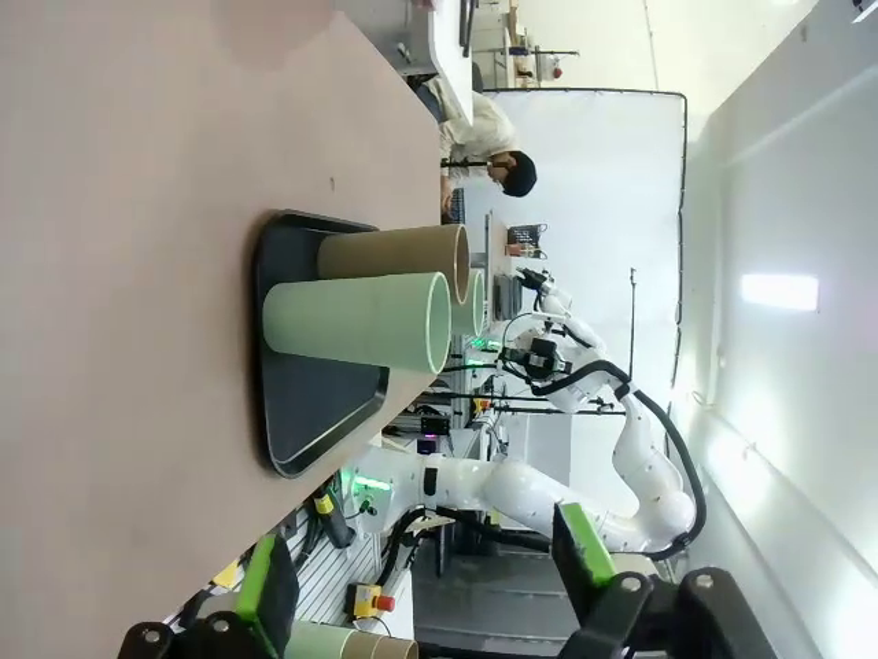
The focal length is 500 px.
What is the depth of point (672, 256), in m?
3.17
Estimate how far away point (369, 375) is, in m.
0.74
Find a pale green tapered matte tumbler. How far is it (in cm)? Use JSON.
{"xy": [382, 321], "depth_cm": 37.6}
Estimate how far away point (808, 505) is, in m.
2.08
